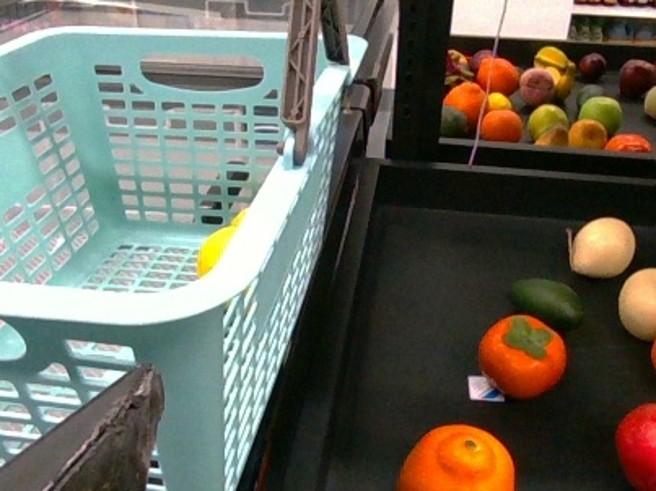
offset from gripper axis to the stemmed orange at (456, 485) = 6.2 cm right, then 32.0 cm down
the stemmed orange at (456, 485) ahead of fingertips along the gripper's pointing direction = 25.4 cm
